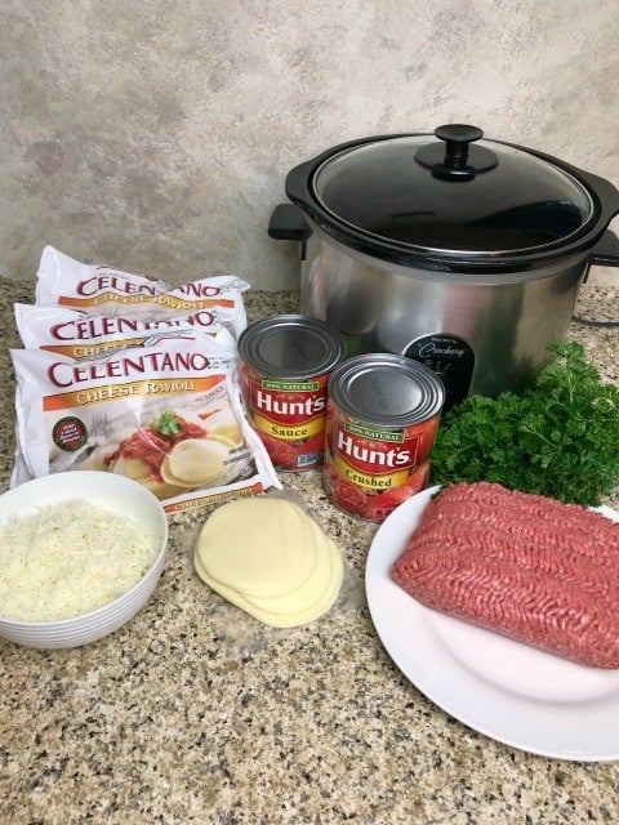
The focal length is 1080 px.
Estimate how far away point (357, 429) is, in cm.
93.3
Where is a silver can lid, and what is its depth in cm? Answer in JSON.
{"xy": [386, 389], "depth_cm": 97.3}
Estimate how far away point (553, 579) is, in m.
0.864
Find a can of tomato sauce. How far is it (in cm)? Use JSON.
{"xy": [379, 432], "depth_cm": 92.7}
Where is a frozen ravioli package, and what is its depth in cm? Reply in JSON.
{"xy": [142, 418], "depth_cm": 100.3}
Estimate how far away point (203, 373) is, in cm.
101.9
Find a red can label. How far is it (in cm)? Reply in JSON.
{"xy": [374, 463], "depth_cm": 95.0}
